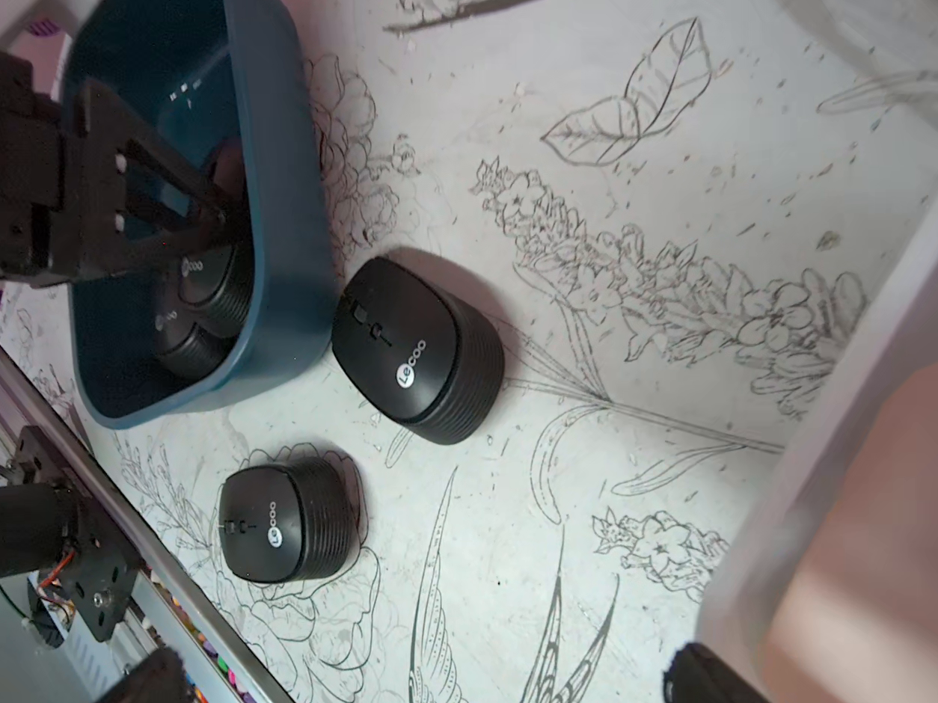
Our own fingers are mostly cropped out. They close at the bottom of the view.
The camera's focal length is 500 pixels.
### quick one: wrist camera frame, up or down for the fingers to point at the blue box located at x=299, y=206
up

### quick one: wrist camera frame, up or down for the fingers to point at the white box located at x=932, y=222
up

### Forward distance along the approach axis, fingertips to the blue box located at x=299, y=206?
196 millimetres

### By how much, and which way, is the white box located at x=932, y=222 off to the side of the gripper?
right: 104 millimetres

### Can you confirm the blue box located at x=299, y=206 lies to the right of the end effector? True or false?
false

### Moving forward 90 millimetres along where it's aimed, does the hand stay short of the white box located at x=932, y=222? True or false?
false

